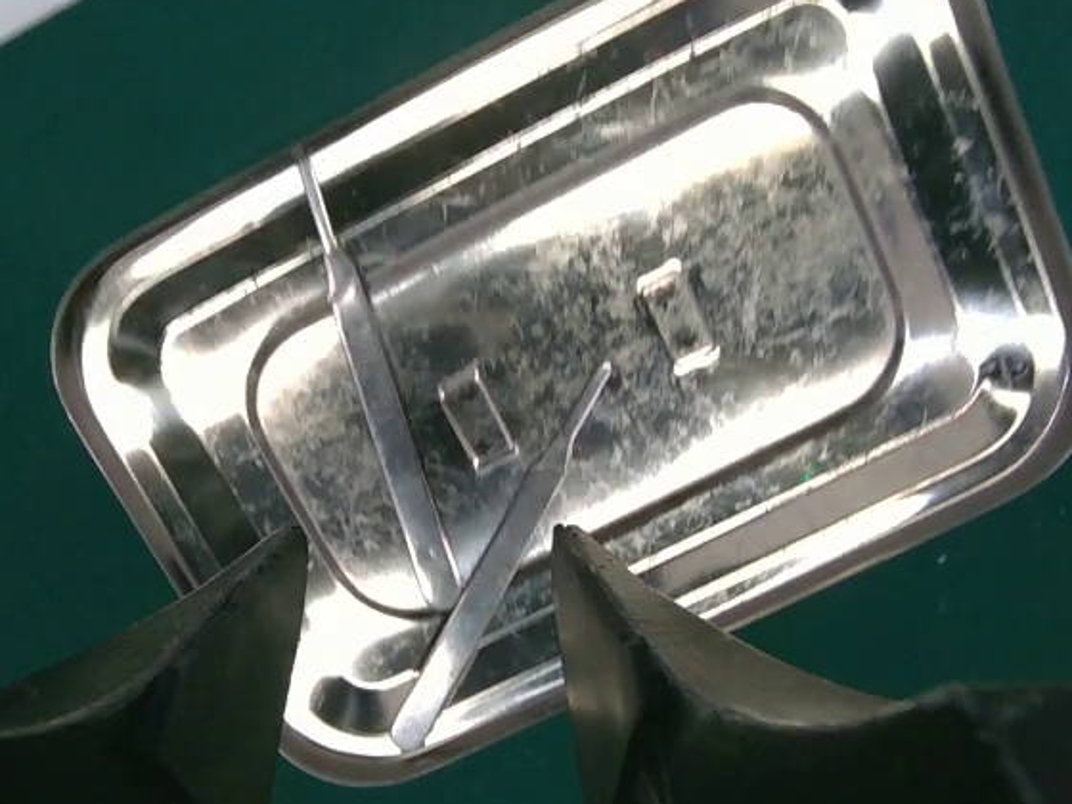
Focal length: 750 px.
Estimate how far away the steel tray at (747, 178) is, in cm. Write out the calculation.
Actual span ≈ 26.0 cm
Opposite edges: (153, 550), (1026, 136)
Apparent span = sqrt((1026 - 153)^2 + (550 - 136)^2) = 966 px
Depth = focal length * actual span / apparent span = 750 * 26.0 / 966 = 20.2 cm
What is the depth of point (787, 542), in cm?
20.8
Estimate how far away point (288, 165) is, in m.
0.191
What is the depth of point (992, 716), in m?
0.033
